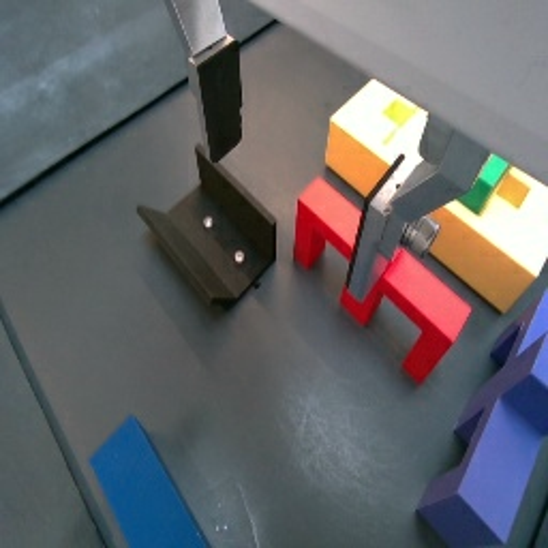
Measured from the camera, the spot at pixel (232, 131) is 0.163 m away.
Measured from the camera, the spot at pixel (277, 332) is 0.324 m away.
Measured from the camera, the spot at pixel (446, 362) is 0.311 m away.
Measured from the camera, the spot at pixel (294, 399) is 0.297 m away.
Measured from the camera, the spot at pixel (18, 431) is 0.260 m away.
